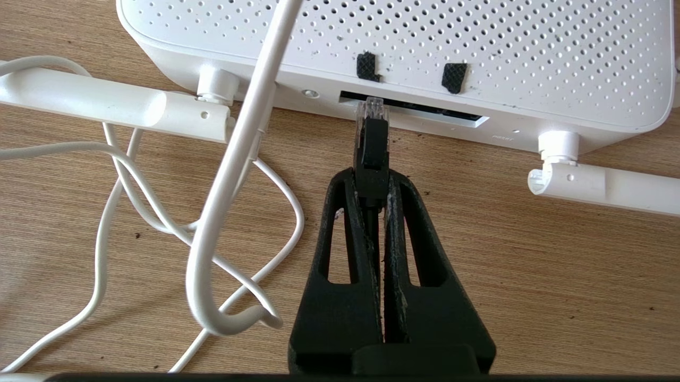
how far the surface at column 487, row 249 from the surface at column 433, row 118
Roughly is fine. Around 7 centimeters.
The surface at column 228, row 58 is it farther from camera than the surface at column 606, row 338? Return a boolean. False
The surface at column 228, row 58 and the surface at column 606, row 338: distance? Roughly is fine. 20 centimeters or so.
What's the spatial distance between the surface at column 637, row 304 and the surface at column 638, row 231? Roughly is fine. I get 4 centimeters.
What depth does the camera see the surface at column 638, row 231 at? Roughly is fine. The camera is 17 centimeters from the surface at column 638, row 231.
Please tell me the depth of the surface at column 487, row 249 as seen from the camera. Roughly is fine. I'd say 16 centimeters.
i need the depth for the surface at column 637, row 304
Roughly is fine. Roughly 16 centimeters from the viewpoint.
